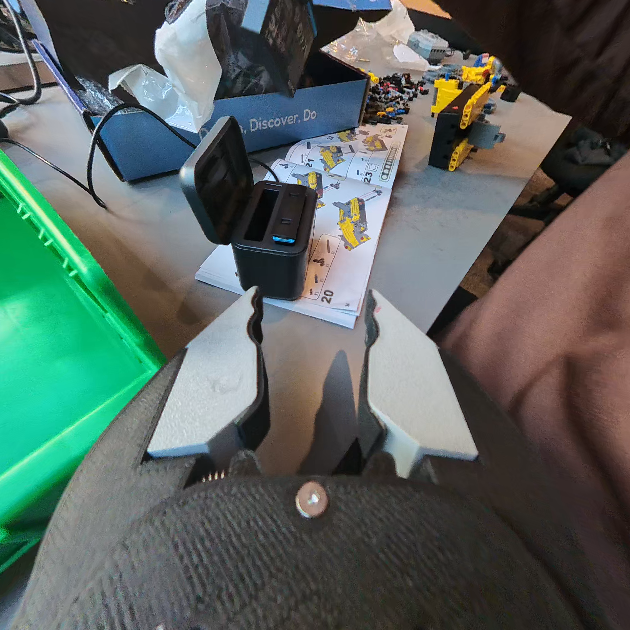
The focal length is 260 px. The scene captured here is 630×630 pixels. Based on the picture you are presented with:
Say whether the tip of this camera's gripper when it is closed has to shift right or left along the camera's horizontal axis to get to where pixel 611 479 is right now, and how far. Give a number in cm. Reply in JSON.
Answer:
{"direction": "right", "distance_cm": 11.5}

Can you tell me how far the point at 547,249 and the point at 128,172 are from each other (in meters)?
0.349

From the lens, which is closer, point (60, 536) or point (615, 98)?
point (60, 536)

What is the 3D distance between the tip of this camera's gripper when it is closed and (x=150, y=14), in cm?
24.7

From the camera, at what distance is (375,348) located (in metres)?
0.094

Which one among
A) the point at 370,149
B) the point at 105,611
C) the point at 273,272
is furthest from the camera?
the point at 370,149

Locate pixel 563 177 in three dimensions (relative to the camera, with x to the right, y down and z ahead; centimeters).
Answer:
(89.4, -49.4, 95.1)

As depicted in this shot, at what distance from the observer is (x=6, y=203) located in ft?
0.745

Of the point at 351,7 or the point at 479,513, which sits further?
the point at 351,7

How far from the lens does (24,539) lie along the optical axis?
3.52 inches

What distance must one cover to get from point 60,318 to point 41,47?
13.40 inches

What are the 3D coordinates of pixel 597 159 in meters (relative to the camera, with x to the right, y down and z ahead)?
(0.953, -0.524, 0.891)

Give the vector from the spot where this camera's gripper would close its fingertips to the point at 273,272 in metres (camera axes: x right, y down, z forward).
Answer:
(-0.027, -0.012, 0.020)

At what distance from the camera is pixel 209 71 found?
0.211 metres

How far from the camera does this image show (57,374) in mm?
154

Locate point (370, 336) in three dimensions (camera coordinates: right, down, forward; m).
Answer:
(0.023, 0.009, 0.108)

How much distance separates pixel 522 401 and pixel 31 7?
40.8 centimetres

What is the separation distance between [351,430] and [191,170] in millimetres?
161

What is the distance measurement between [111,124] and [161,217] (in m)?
0.080

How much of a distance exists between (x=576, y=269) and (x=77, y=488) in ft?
0.713

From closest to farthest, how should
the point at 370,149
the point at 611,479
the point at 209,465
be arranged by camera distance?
1. the point at 209,465
2. the point at 611,479
3. the point at 370,149

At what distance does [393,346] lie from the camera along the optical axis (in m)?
0.093

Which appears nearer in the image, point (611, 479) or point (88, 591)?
point (88, 591)

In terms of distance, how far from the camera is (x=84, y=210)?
0.235 metres

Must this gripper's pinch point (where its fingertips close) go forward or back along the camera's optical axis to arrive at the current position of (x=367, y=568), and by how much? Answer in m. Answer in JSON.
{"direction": "back", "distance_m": 0.110}

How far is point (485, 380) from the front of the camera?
16.4cm

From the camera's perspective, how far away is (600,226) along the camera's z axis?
0.145 m
